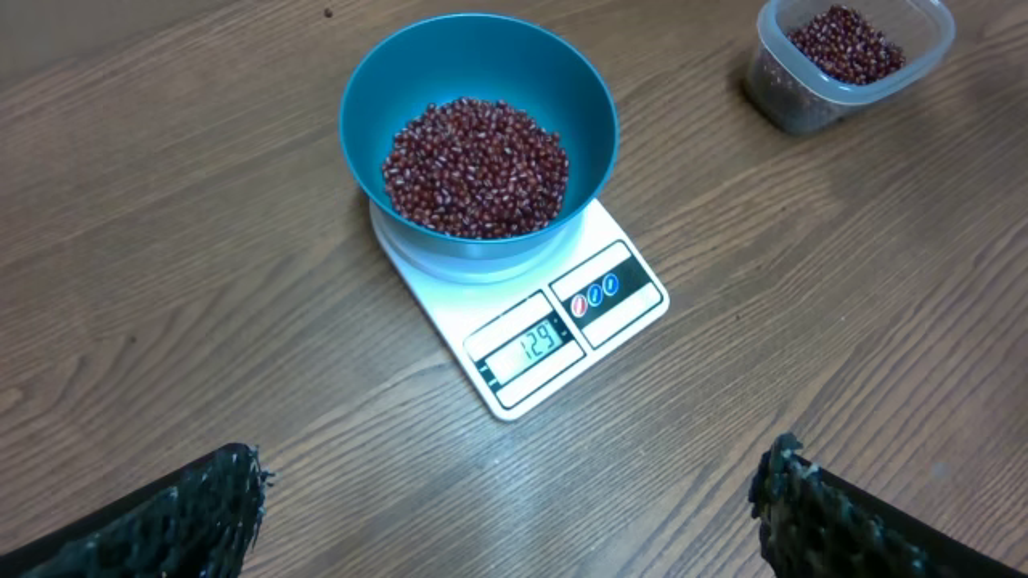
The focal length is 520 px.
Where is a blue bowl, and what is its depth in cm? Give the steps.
Position in the image: (487, 56)
Endpoints: (384, 211), (572, 46)
Span in the image = sqrt((572 - 384)^2 + (211 - 46)^2) = 250 px
Real span ≈ 16.3 cm
Distance = focal length * real span / span in the image = 520 * 16.3 / 250 = 33.9 cm
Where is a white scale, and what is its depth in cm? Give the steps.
Position in the image: (534, 312)
Endpoints: (432, 319), (601, 207)
Span in the image = sqrt((601 - 432)^2 + (319 - 207)^2) = 203 px
Real span ≈ 14.8 cm
Distance = focal length * real span / span in the image = 520 * 14.8 / 203 = 37.9 cm
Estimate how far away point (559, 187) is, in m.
0.360
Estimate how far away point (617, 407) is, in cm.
35.9
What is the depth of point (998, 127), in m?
0.490
